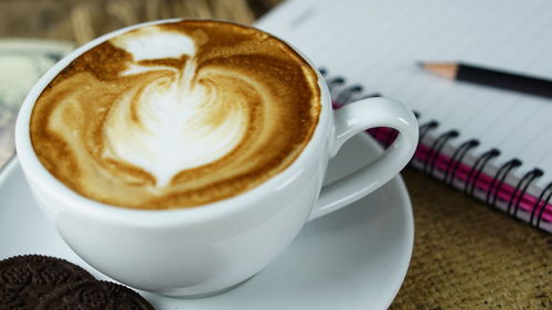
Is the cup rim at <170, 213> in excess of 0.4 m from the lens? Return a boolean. False
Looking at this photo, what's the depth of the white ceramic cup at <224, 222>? Its depth is about 27.1 cm.
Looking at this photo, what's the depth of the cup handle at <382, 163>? 32.0 cm from the camera.
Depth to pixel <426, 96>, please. It's roughly 39.8 cm from the lens.
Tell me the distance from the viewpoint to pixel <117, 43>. Maybe 32.3 cm.
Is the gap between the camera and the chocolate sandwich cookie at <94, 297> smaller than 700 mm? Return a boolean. True
